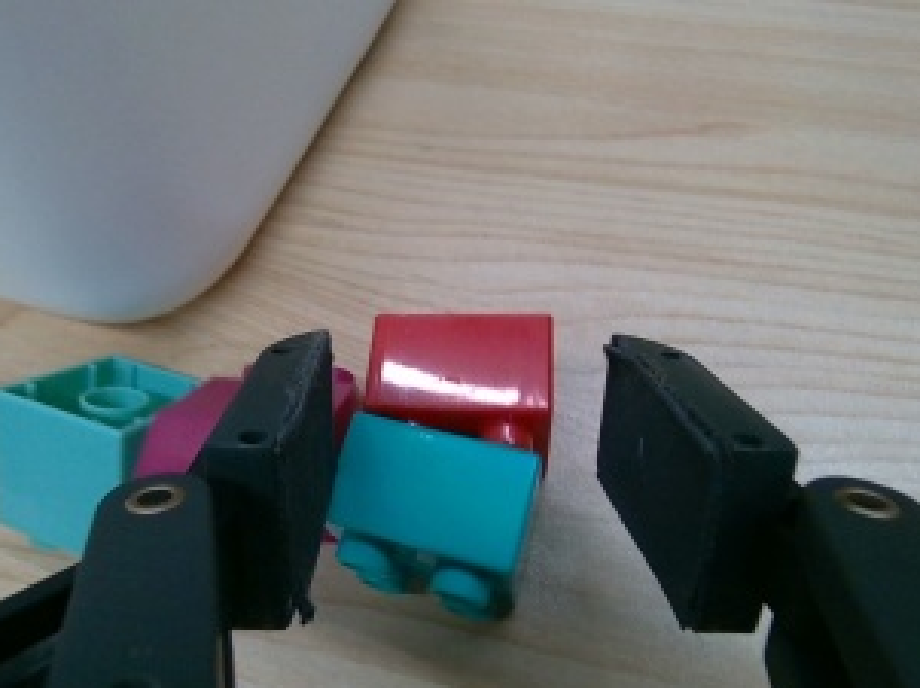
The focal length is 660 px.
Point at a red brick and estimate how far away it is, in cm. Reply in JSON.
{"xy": [461, 372], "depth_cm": 9.8}
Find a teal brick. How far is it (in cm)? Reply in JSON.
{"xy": [434, 503], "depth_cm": 8.8}
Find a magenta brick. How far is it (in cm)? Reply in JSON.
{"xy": [184, 424], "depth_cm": 9.8}
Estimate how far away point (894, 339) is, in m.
0.14
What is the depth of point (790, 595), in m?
0.07
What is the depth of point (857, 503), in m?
0.07
